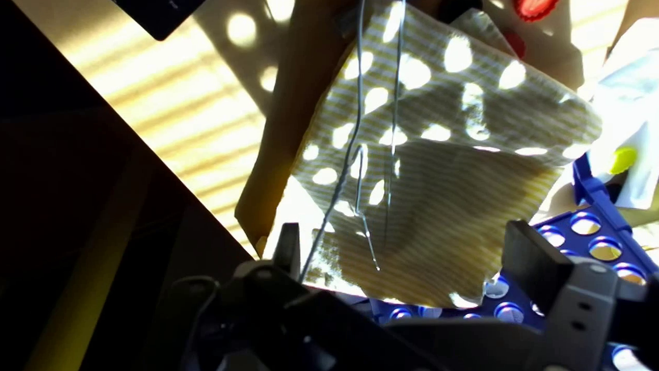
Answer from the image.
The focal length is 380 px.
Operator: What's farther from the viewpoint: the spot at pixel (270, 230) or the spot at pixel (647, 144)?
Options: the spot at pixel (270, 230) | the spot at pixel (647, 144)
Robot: the spot at pixel (270, 230)
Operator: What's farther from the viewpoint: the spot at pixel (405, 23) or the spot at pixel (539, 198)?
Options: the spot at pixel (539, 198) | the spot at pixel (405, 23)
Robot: the spot at pixel (539, 198)
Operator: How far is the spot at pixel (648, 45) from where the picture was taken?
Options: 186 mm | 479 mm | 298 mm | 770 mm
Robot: 298 mm
